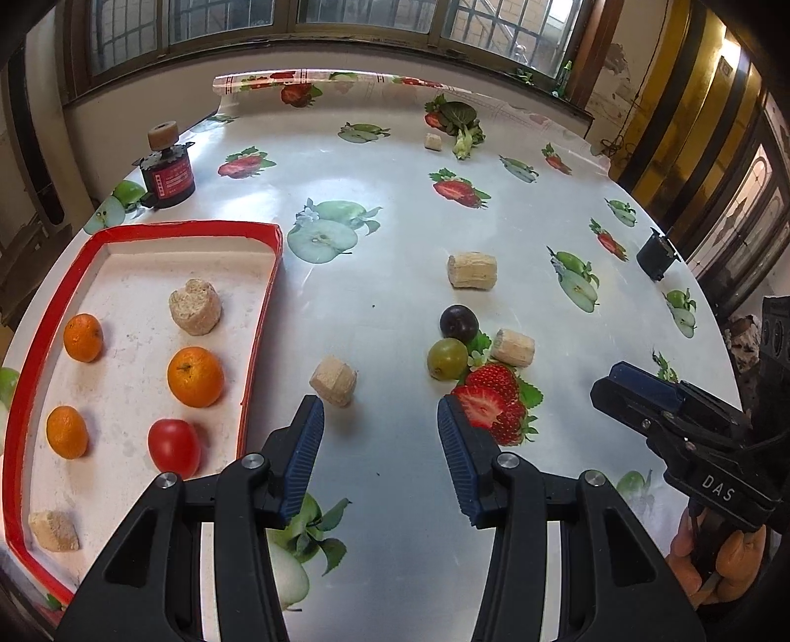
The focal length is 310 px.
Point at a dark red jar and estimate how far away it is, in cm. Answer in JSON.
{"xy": [168, 173], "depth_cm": 23.0}
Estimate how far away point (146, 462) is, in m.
0.128
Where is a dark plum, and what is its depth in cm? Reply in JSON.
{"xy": [459, 321], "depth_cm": 19.8}
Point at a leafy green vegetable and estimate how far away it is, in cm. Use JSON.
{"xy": [462, 124], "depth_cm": 43.1}
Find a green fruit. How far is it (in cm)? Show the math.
Position in the image: (447, 359)
Edge pixels: (447, 338), (447, 381)
Apparent span = 381 - 338 = 43 px
Real span: about 2.7 cm
Distance from the camera = focal length * real span / apparent span = 310 * 2.7 / 43 = 19.5 cm
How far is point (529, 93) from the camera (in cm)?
89.1
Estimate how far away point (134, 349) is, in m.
0.165
